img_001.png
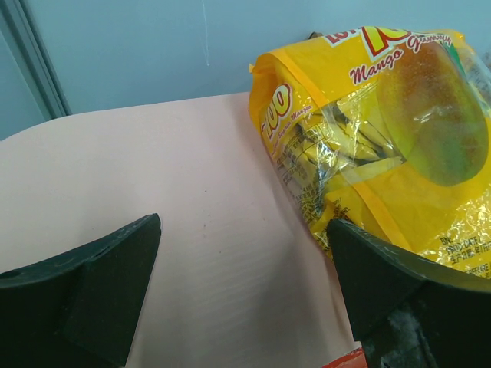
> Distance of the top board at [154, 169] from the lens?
about 6.9 in
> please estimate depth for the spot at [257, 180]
about 7.2 in
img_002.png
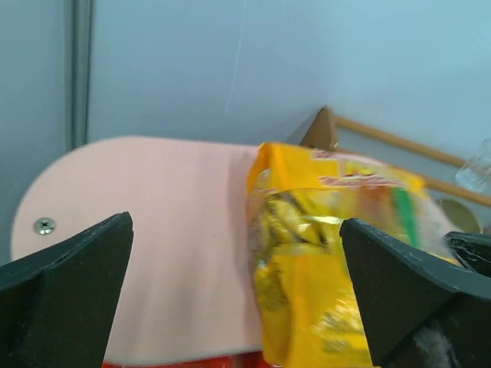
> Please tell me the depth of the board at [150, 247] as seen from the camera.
about 10.0 in
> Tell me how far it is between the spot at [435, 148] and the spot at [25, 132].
about 25.5 in
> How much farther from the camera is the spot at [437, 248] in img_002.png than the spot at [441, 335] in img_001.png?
7.3 in
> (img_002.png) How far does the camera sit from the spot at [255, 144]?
about 25.6 in
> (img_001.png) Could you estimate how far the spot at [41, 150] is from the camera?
about 6.7 in
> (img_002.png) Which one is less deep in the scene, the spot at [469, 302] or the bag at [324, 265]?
the spot at [469, 302]
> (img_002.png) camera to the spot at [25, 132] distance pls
about 17.6 in
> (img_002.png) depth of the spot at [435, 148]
about 25.3 in
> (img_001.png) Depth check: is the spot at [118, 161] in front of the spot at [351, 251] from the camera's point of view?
no
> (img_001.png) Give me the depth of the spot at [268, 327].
about 5.4 in
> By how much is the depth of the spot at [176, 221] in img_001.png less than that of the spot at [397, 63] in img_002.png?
14.5 in
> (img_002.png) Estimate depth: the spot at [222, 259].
about 10.5 in
